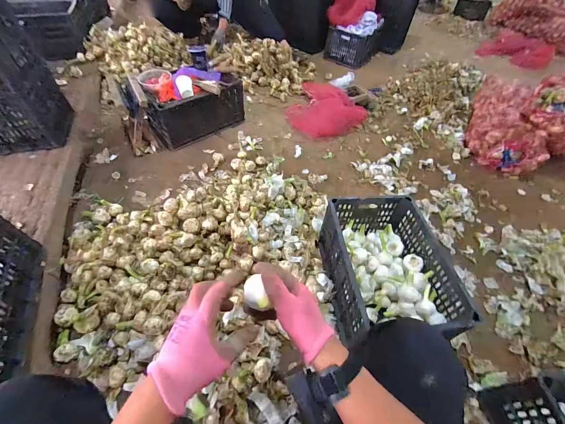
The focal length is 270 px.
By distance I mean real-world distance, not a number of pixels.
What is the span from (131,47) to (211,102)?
2.487 ft

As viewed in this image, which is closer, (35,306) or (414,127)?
(35,306)

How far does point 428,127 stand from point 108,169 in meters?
1.667

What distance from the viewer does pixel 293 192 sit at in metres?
1.135

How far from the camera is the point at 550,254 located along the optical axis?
101.4 cm

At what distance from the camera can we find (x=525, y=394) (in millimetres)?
618

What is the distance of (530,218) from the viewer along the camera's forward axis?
1.173m

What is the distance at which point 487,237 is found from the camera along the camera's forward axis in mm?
1088

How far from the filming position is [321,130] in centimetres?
143.2

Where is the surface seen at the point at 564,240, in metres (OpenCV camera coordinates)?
(1.132, 0.114, 1.072)

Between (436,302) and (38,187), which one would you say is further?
(38,187)

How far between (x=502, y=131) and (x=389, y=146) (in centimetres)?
48.3

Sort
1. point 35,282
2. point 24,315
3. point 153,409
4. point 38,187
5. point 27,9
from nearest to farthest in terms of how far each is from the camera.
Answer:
1. point 153,409
2. point 24,315
3. point 35,282
4. point 38,187
5. point 27,9

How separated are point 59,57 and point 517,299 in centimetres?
238.7

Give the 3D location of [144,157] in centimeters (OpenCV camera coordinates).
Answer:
(-64.3, -25.4, 124.7)

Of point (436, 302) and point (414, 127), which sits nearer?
point (436, 302)

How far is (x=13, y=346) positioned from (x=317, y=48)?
2.291 metres

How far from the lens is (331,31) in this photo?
1935mm

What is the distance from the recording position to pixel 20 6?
1.368 metres

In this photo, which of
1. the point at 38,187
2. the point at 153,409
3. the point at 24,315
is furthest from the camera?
the point at 38,187

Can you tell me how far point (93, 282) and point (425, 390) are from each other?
898 millimetres

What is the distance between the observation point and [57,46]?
1453mm

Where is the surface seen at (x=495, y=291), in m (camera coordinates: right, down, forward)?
(0.775, 0.288, 0.971)
